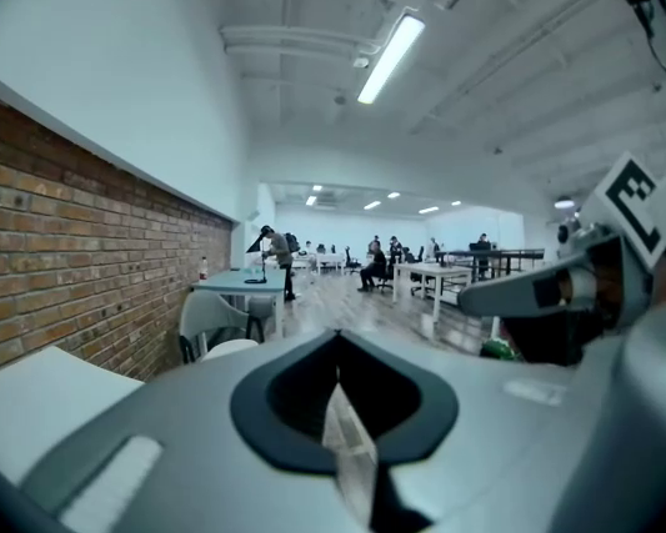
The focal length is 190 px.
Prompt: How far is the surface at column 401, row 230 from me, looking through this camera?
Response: 5.36 m

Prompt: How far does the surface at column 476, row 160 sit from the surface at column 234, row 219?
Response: 5.29 m

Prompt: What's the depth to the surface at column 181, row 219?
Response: 1.16 m

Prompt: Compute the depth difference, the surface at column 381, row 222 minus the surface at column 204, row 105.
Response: 4.42 m

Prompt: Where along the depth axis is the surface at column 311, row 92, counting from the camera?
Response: 2.01 m

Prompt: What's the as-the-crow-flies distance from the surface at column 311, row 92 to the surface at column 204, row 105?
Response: 1.84 m

